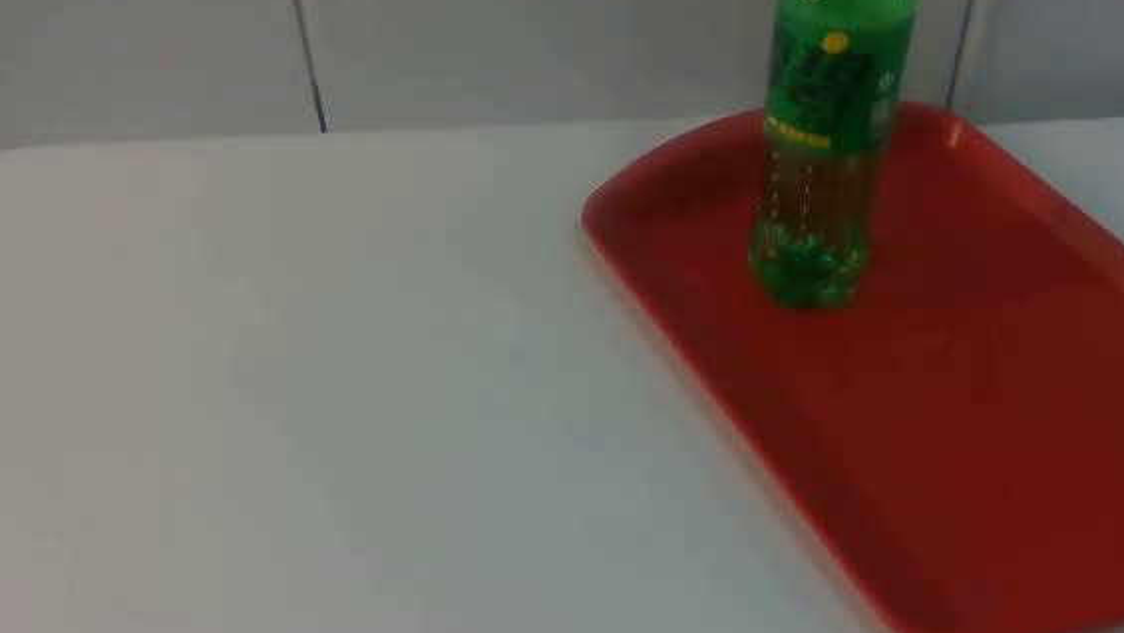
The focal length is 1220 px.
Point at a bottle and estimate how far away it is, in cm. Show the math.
Position in the image: (842, 32)
Edges: (764, 130), (887, 144)
Span in the image = √((887 − 764)² + (144 − 130)²) = 124 px
Actual span ≈ 5.8 cm
Depth = focal length × actual span ÷ span in the image = 1220 × 5.8 ÷ 124 = 57.1 cm
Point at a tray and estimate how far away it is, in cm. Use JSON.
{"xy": [1023, 440], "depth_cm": 57.3}
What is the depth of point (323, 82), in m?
0.72
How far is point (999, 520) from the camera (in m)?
0.54
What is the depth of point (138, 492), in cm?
54.1
